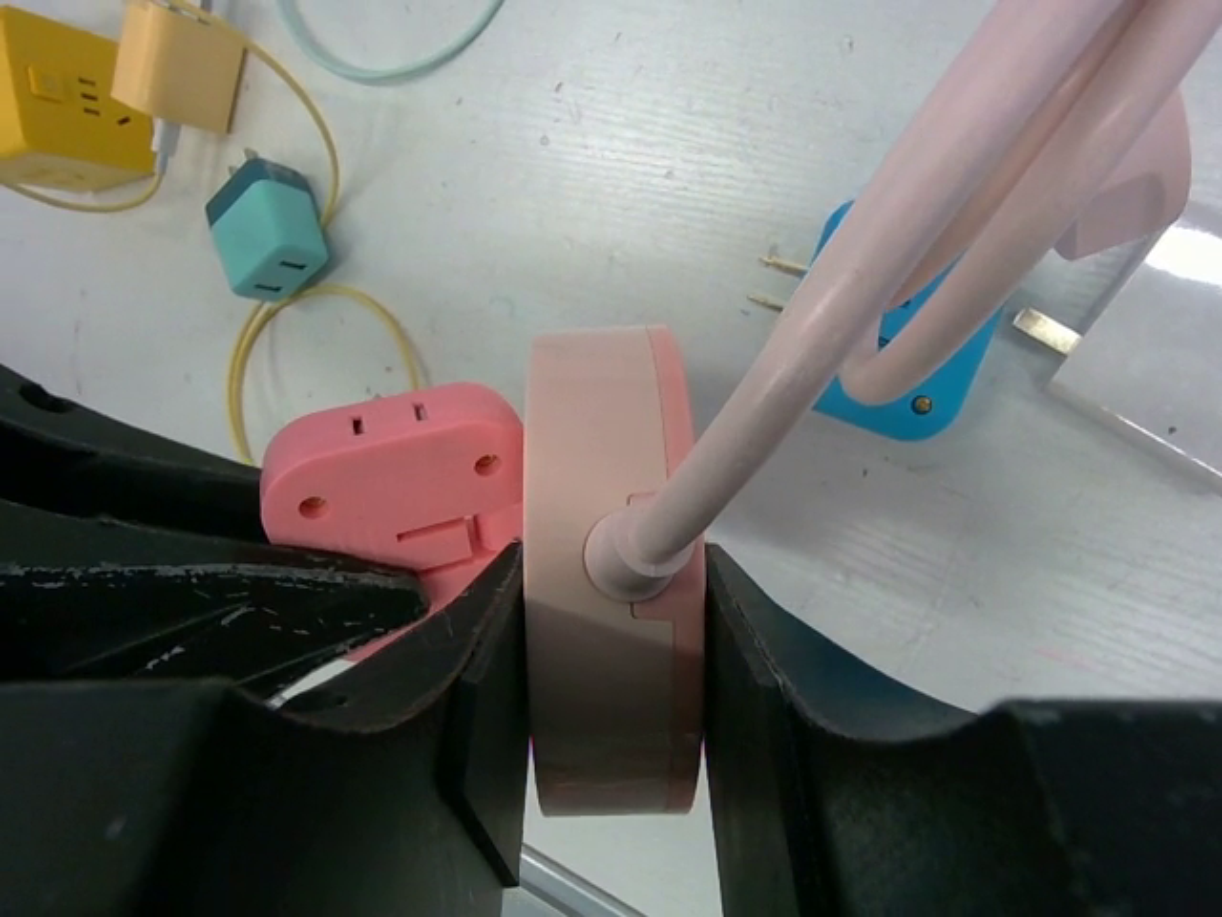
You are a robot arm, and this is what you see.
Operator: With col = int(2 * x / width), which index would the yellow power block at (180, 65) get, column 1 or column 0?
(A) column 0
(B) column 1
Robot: (A) column 0
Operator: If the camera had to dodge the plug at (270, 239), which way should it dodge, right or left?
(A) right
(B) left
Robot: (A) right
